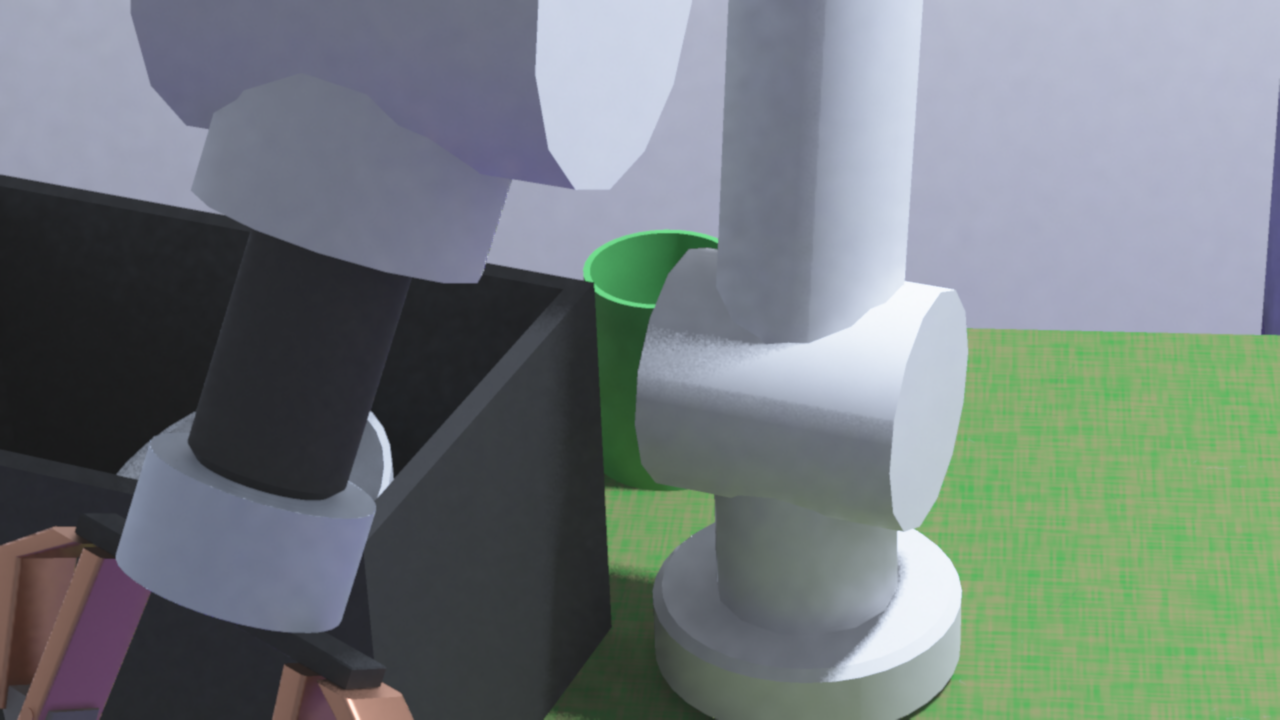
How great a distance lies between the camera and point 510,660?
1.263 meters

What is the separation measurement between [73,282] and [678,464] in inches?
11.63

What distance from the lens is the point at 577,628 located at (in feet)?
4.347

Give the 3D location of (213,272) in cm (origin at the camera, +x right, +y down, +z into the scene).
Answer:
(-18.0, -3.7, 134.2)

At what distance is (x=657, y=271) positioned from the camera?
147.2 cm

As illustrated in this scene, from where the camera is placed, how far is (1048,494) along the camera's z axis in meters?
1.438

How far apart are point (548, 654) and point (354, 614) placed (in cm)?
17.8

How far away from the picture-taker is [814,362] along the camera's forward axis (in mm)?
1225

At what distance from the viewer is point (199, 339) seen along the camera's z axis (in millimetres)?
1364

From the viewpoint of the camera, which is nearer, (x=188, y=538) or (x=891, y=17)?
(x=188, y=538)

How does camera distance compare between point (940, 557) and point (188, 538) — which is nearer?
point (188, 538)

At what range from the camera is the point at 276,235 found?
754mm

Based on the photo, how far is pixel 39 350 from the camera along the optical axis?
4.612 ft

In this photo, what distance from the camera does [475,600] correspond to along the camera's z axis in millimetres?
1220

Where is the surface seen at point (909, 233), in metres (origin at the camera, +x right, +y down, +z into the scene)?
(0.161, -0.075, 1.892)

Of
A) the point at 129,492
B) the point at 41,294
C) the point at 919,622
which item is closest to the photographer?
the point at 129,492

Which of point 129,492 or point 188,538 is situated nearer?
point 188,538

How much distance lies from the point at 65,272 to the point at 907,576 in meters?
0.386

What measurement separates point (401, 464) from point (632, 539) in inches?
4.89

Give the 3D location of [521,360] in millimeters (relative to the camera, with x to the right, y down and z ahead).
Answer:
(-46, 0, 1224)

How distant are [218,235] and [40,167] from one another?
0.635 metres

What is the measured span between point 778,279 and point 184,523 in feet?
1.580

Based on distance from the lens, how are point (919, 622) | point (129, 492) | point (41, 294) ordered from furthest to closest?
point (41, 294)
point (919, 622)
point (129, 492)
